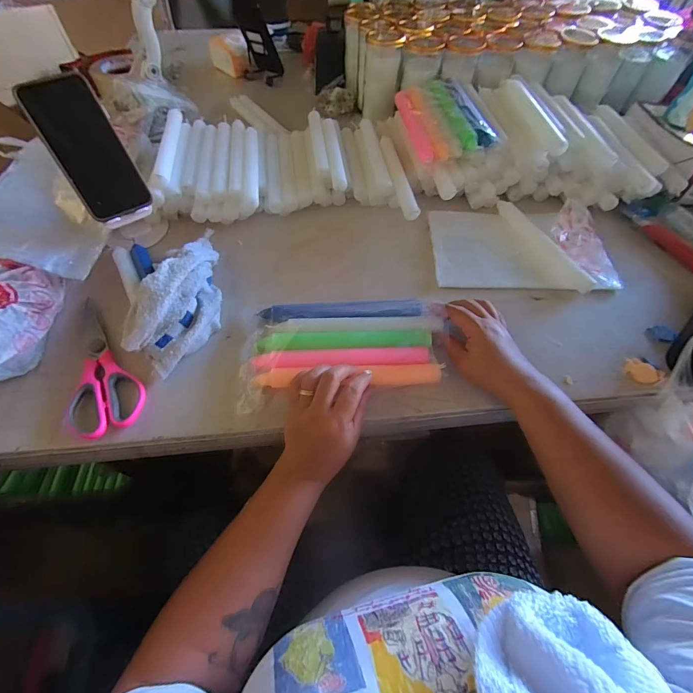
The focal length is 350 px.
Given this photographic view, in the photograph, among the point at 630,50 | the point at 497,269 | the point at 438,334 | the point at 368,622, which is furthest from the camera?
the point at 630,50

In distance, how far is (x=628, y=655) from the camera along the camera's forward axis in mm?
179

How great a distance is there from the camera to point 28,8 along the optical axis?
0.955m

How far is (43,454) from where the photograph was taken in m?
0.385

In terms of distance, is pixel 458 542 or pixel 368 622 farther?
pixel 458 542

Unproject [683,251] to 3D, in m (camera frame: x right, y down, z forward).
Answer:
(0.519, -0.147, 0.545)

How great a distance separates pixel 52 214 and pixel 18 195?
0.059 meters

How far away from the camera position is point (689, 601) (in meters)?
0.244

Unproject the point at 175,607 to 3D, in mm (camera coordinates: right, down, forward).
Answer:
(-144, 218, 293)

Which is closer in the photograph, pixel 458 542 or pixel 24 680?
pixel 458 542

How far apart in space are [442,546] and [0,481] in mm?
919

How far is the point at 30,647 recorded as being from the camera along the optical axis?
60.3 cm

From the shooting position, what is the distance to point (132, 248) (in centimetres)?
51.6

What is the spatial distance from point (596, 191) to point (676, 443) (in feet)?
1.294

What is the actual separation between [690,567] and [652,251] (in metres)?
0.472

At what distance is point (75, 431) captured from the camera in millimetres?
376

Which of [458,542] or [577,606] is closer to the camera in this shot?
[577,606]

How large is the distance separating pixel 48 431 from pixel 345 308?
0.359 m

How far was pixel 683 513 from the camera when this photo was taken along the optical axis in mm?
299

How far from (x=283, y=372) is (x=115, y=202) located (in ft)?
1.090

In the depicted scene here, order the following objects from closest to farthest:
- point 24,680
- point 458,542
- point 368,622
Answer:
point 368,622
point 458,542
point 24,680

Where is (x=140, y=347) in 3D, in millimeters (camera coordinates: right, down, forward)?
(-242, 0, 413)

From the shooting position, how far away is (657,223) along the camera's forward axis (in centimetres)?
57.0
